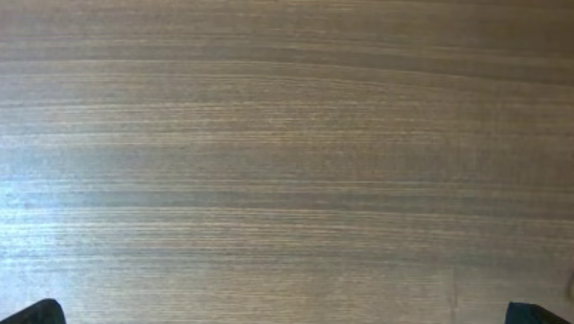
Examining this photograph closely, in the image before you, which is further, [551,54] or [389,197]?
[551,54]

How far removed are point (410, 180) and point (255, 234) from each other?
0.138 meters

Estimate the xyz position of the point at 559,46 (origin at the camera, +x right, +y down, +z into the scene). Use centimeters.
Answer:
(24.7, -10.5, 41.2)

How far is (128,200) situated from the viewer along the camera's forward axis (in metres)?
0.391

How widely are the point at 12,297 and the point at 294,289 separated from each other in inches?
9.03

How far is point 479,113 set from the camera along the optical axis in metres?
0.400

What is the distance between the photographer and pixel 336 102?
1.331 feet

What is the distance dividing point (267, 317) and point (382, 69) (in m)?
0.234

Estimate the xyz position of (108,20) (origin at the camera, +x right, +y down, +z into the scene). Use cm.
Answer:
(-16.6, -13.2, 43.0)

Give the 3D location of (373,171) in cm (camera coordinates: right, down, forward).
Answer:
(7.4, 0.8, 39.1)

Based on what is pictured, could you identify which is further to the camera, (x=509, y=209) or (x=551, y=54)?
(x=551, y=54)

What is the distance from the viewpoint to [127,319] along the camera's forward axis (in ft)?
1.214

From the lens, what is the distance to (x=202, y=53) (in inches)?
16.51

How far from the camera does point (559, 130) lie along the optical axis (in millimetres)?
395

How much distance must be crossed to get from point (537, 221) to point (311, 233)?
0.188m

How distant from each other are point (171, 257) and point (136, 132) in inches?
4.47

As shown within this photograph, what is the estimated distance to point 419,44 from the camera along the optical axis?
416 millimetres

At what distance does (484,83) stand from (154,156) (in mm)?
297

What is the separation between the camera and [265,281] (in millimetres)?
374

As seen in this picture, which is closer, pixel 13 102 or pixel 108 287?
pixel 108 287

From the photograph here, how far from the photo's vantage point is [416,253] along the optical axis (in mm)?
375
